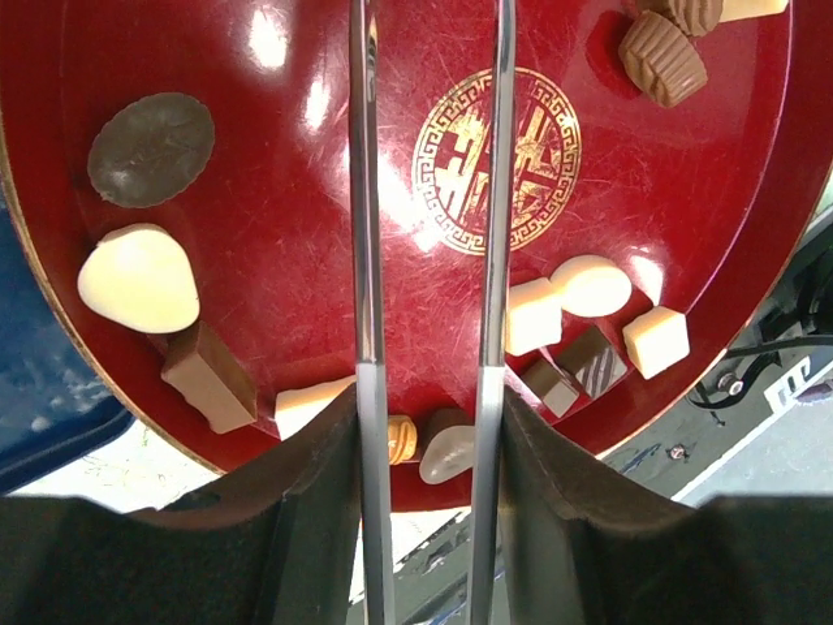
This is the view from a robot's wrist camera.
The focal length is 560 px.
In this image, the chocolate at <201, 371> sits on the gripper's left.
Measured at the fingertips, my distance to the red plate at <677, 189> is 6.4 in.
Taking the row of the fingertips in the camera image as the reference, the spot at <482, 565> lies below it.
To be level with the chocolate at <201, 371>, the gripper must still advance 0.9 in.
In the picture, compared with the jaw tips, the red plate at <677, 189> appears higher.
